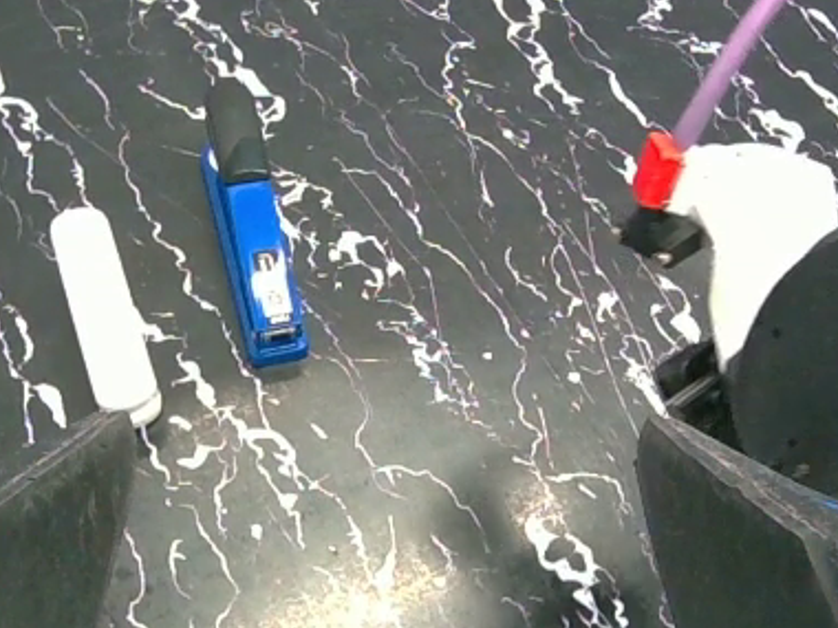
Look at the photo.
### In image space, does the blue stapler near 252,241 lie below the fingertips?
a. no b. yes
a

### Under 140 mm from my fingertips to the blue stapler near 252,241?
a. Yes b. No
b

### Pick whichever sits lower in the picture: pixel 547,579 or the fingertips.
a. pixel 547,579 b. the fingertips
a

